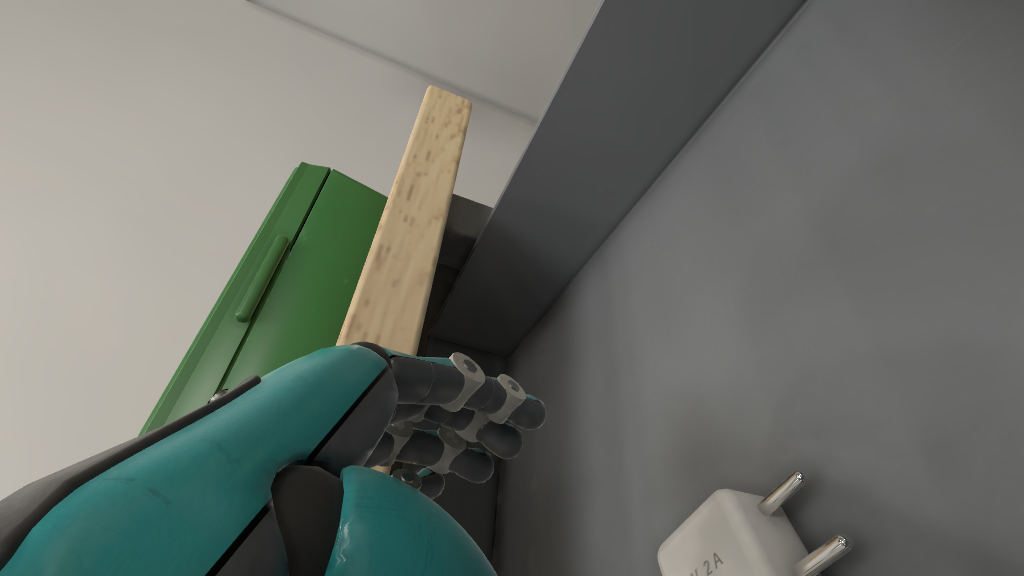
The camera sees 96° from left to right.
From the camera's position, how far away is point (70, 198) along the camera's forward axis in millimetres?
840

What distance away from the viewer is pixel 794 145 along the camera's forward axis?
192 millimetres

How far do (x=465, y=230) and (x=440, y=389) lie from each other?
0.280m

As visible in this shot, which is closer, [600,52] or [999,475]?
[999,475]

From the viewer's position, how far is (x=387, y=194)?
3.768 feet

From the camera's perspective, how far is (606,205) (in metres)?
0.311

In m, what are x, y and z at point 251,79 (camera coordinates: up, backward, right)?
(0.536, -1.192, -0.670)

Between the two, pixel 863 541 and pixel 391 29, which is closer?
pixel 863 541

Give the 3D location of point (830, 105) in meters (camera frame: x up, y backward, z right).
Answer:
(0.071, -0.181, 0.124)

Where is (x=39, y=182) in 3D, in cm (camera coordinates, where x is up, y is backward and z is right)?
(19.0, -83.5, -85.1)

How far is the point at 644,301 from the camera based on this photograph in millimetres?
265

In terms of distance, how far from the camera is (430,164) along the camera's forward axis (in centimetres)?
31.3

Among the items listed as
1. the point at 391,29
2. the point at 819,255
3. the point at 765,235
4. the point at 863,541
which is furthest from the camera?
the point at 391,29

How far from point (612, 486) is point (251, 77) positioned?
4.466 ft

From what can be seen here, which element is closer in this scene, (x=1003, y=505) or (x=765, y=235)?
(x=1003, y=505)

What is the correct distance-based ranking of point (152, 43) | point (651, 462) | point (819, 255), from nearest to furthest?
point (819, 255) → point (651, 462) → point (152, 43)

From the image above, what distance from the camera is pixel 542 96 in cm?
153.9

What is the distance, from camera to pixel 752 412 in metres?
0.173

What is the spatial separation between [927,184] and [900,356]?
0.053 meters

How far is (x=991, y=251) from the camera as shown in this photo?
118 millimetres

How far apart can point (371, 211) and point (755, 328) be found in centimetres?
29.5

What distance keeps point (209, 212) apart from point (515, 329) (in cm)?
81.1

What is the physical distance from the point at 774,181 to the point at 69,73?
4.539ft
